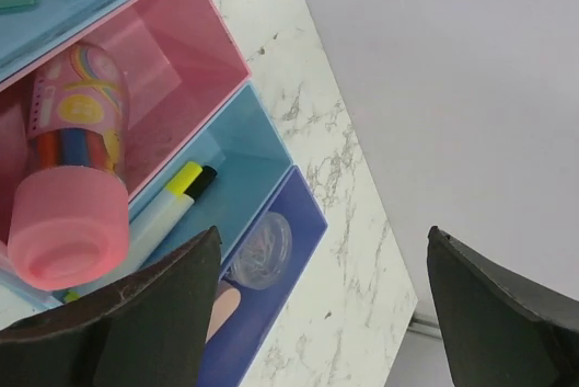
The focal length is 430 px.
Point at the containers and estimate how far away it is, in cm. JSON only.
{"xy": [215, 58], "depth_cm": 27.9}
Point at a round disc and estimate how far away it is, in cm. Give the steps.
Pixel: (262, 251)
Opposite edges: (244, 286), (287, 222)
Size in the image = sqrt((287 - 244)**2 + (286 - 222)**2) = 77 px
Real size ~ 5.9 cm
Distance = focal length * real size / size in the image = 430 * 5.9 / 77 = 32.9 cm
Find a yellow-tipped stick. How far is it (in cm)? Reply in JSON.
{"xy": [171, 197], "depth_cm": 30.0}
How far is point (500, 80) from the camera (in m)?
0.395
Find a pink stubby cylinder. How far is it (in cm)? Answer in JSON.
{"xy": [72, 183], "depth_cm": 18.4}
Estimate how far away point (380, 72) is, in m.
0.454
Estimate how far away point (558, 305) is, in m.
0.080
